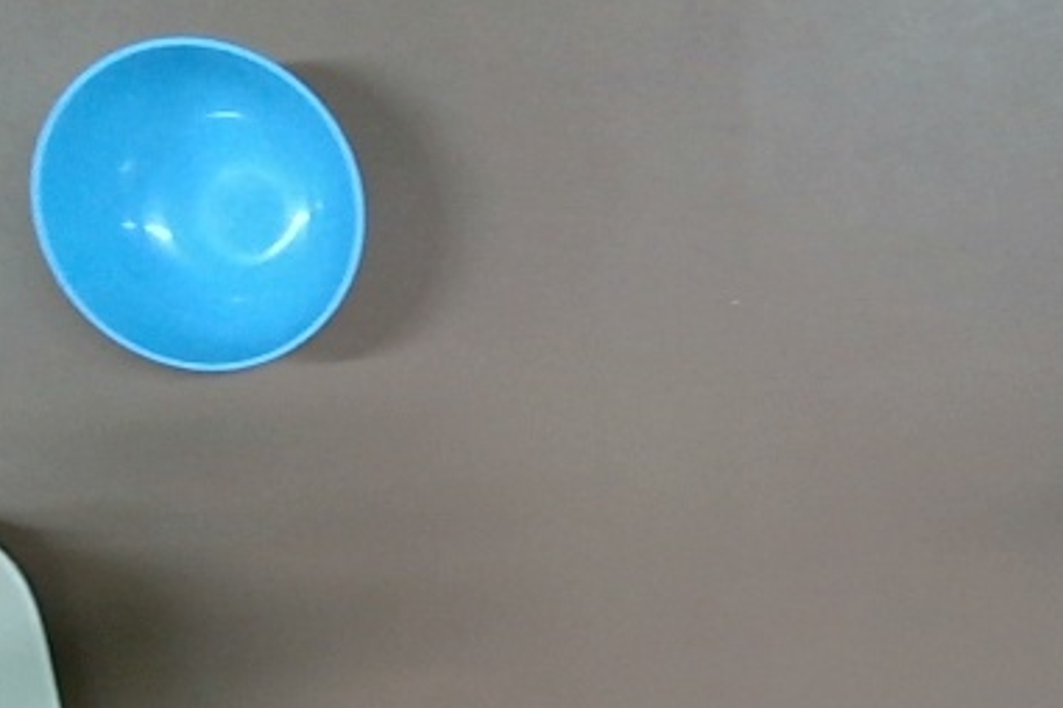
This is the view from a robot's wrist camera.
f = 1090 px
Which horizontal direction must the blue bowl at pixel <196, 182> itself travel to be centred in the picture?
Right.
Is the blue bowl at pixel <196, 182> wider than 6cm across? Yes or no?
Yes.
